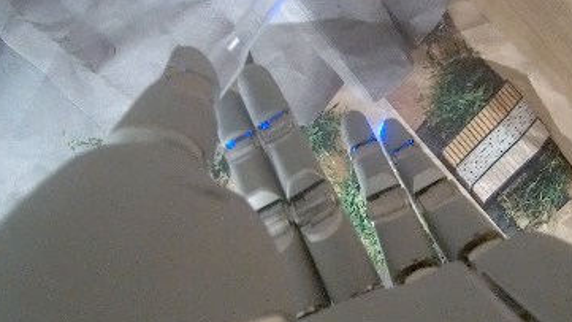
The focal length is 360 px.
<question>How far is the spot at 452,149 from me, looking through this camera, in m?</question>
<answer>Roughly 0.437 meters</answer>
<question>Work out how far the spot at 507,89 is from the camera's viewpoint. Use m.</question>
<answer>Roughly 0.419 meters</answer>
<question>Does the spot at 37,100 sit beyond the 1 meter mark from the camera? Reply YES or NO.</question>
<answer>NO</answer>
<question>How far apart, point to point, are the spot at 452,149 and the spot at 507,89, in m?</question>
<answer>Roughly 0.098 meters</answer>
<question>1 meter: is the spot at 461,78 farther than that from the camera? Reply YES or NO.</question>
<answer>NO</answer>
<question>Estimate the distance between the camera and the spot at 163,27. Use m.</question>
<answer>Roughly 0.560 meters</answer>
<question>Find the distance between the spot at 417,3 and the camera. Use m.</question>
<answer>Roughly 0.448 meters</answer>
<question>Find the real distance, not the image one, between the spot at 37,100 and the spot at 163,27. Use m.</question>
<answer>Roughly 0.225 meters</answer>
